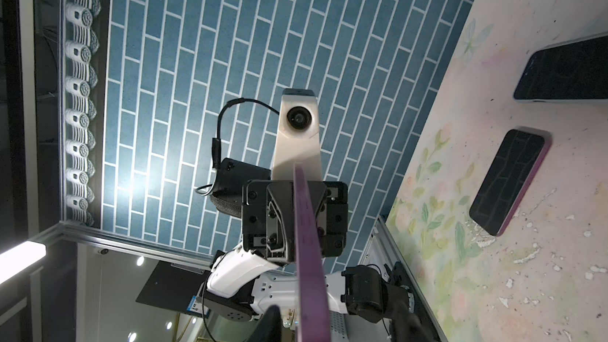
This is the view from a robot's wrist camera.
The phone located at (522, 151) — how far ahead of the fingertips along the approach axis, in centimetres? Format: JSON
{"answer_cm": 26.6}
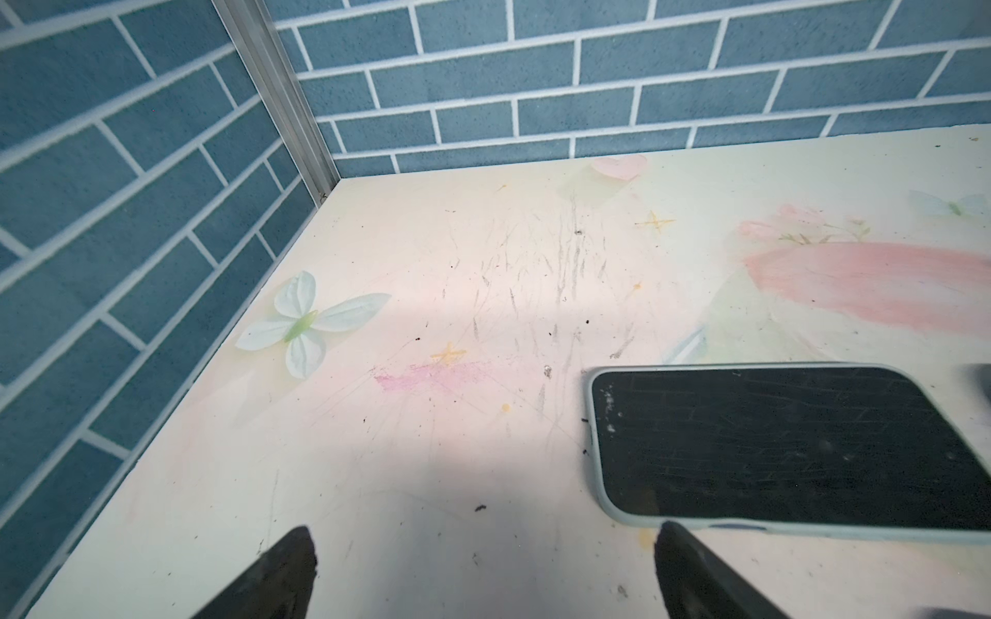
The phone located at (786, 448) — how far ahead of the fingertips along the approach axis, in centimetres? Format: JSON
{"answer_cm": 5.6}
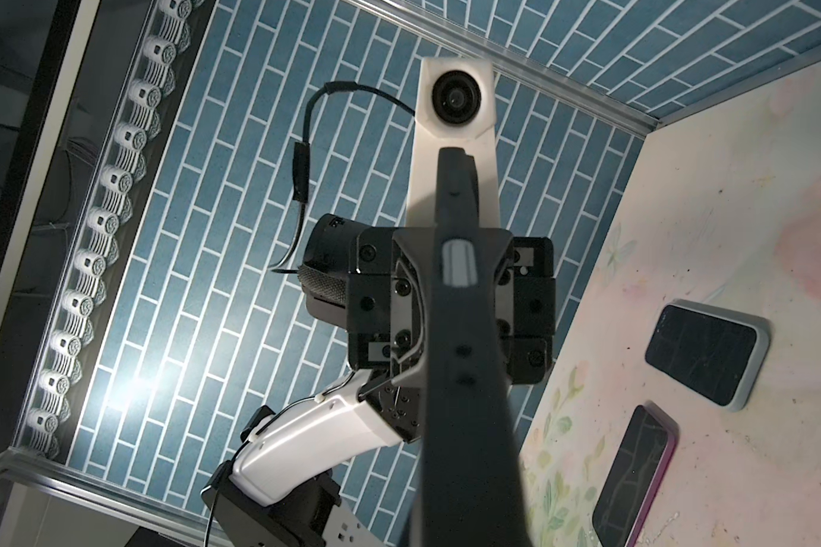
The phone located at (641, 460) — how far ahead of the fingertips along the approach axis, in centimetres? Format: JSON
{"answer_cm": 22.8}
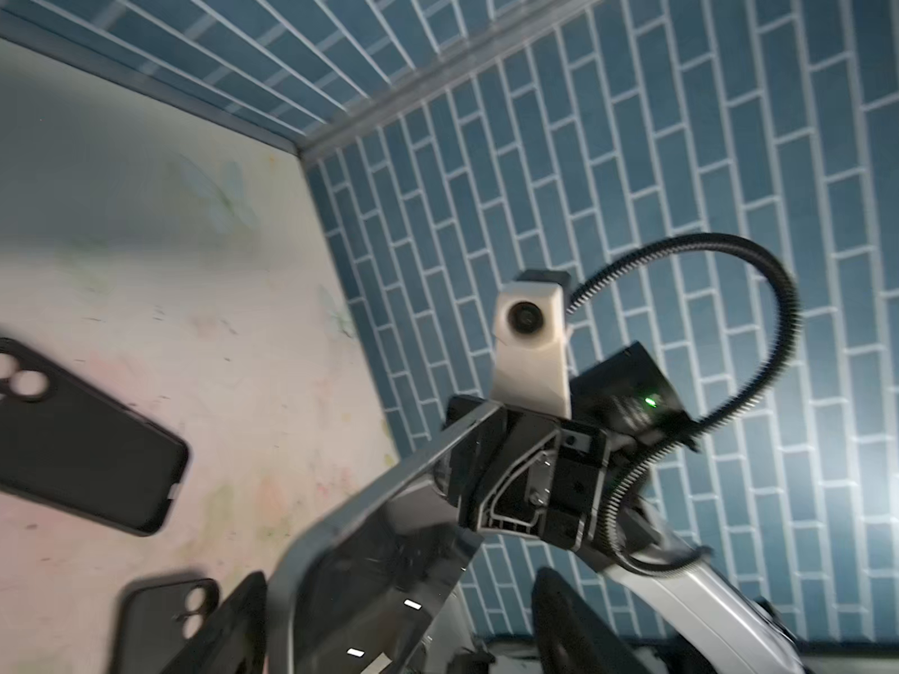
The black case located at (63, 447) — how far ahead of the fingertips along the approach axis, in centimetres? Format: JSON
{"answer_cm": 13.9}
